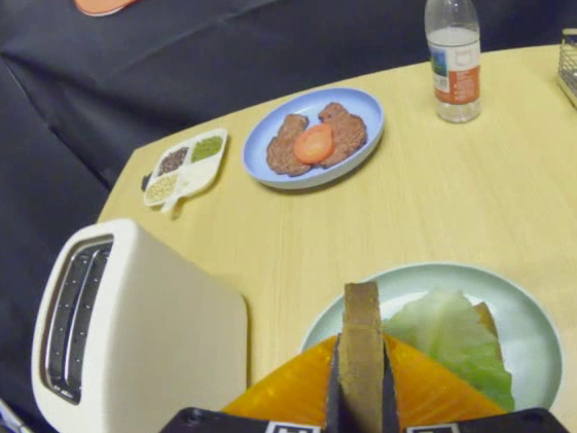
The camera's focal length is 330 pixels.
Query: Roughly how far is point (219,139) from point (527,399) in the actual scene?
1: 33.3 inches
2: 22.9 inches
3: 48.5 inches
4: 70.5 inches
Result: 2
Query: distance from camera to point (527,399)?
1: 2.0 inches
2: 6.3 inches
3: 11.2 inches
4: 3.6 inches
Result: 2
Query: What is the true 3D distance from point (422,6) to point (533,399)?
1: 52.2 inches
2: 29.3 inches
Result: 2
Query: Tell me the distance between the camera and point (287,393).
1: 3.8 inches
2: 6.7 inches
Result: 1
